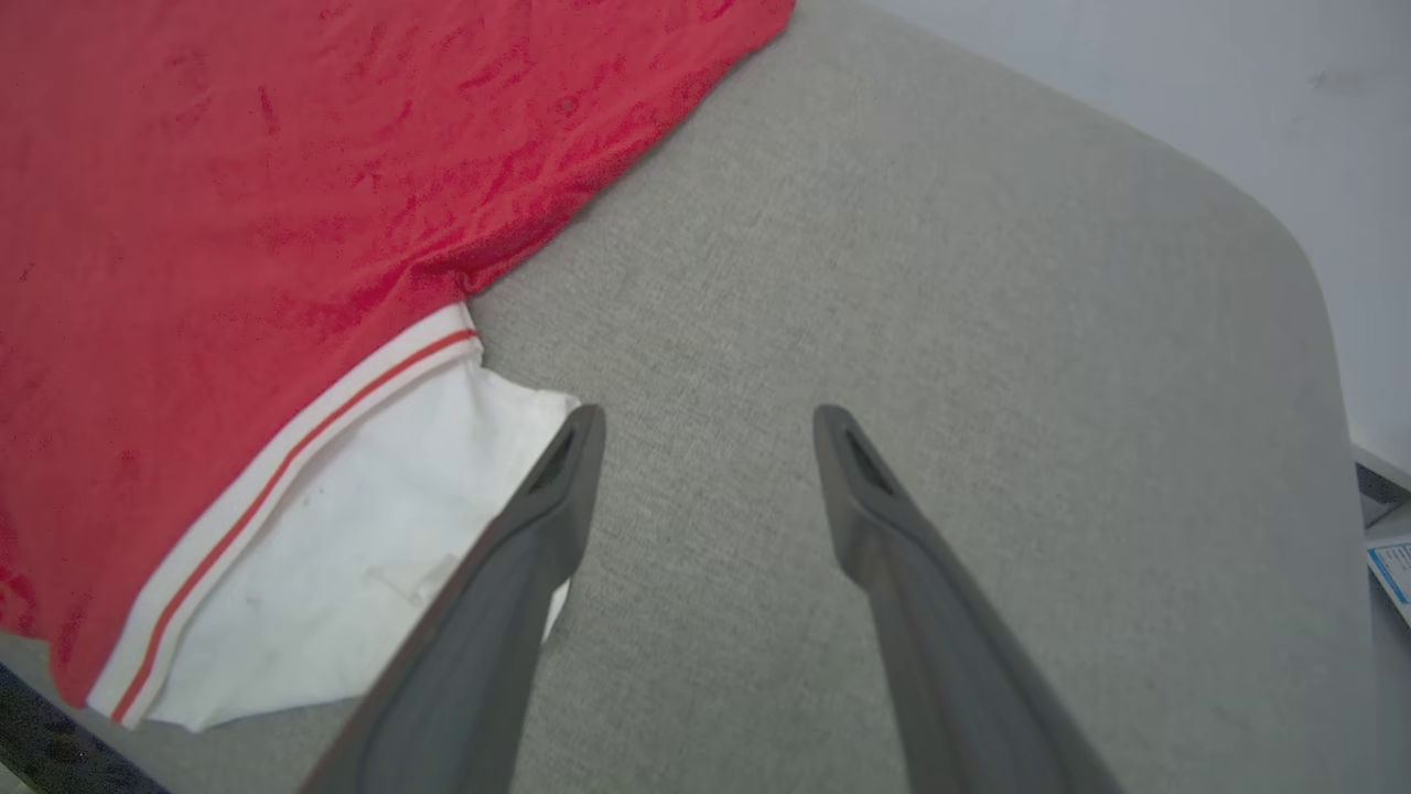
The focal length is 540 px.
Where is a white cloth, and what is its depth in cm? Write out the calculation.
Pixel: (301, 624)
Opposite edges: (230, 719), (488, 371)
Size in pixels = √((488 - 230)² + (719 - 371)²) = 433 px
True size ≈ 12.5 cm
Depth = focal length × true size / size in pixels = 540 × 12.5 / 433 = 15.6 cm
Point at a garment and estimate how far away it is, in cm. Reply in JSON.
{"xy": [291, 163], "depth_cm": 20.7}
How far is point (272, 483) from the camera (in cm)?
16.5
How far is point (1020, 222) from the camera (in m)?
0.264
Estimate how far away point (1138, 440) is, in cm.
21.8
